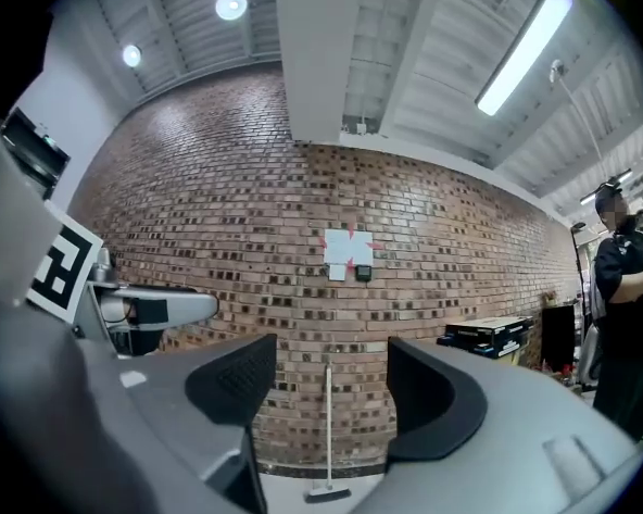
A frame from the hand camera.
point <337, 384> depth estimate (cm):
76.7
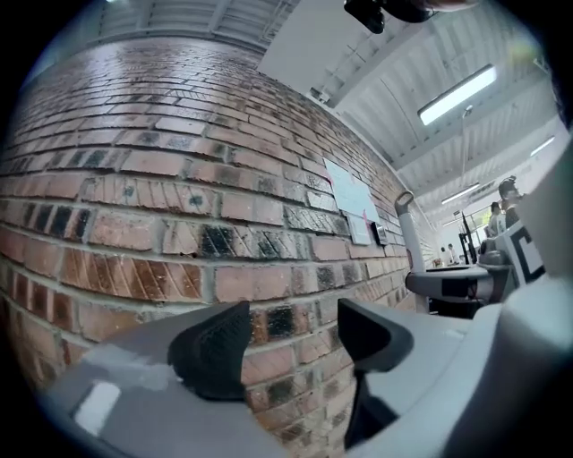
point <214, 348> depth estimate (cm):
4.7
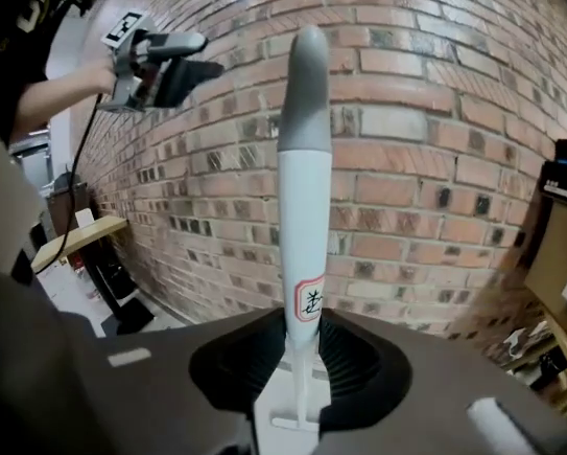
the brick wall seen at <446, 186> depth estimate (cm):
19.5
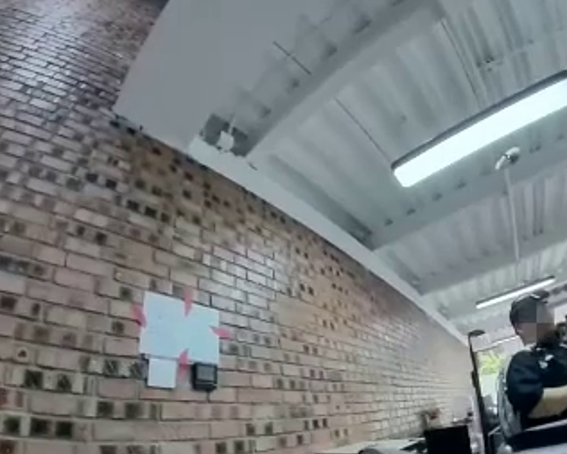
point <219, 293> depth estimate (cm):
102.6
